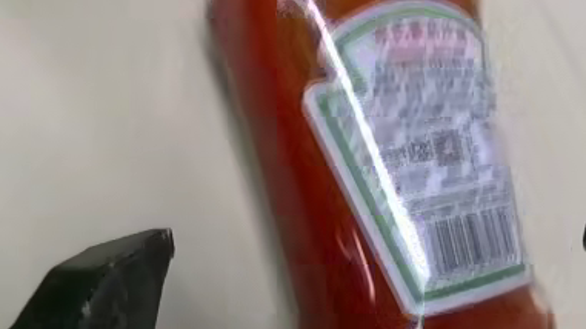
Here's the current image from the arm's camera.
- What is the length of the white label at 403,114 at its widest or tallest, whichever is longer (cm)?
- I'd guess 6.5 centimetres.
